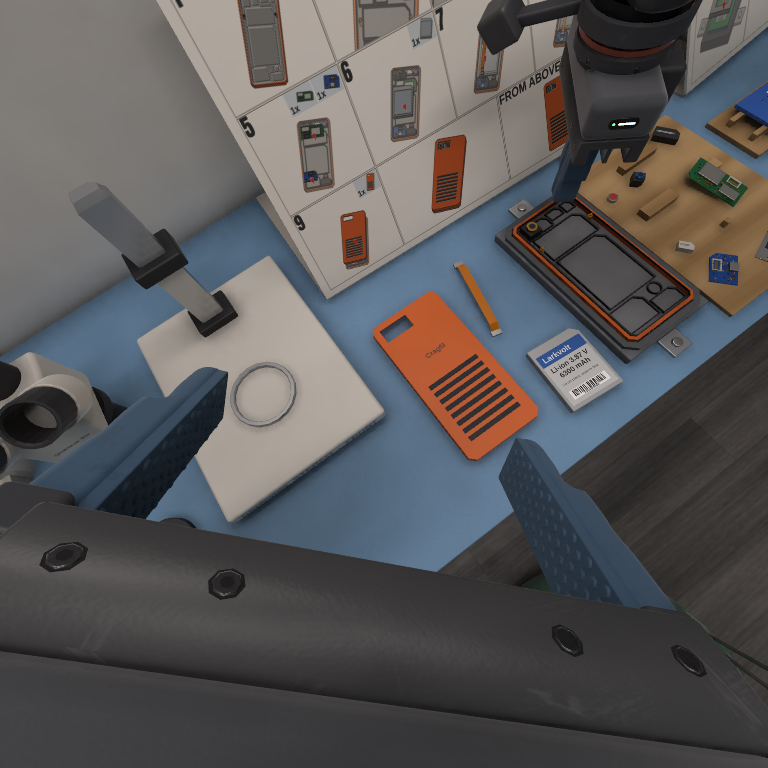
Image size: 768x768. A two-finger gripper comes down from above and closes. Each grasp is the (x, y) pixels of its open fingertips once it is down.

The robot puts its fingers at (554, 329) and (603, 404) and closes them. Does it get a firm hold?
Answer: Yes

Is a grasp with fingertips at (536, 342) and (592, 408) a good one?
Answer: Yes

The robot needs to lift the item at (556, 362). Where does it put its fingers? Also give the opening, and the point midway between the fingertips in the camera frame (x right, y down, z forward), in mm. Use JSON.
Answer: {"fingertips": [[547, 333], [597, 408]], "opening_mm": 89, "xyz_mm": [187, -14, 391]}

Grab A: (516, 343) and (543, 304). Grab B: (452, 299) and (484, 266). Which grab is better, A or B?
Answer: B

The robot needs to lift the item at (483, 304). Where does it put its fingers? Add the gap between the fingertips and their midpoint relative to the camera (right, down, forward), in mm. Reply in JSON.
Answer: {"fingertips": [[463, 302], [489, 291]], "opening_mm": 31, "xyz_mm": [101, -95, 430]}

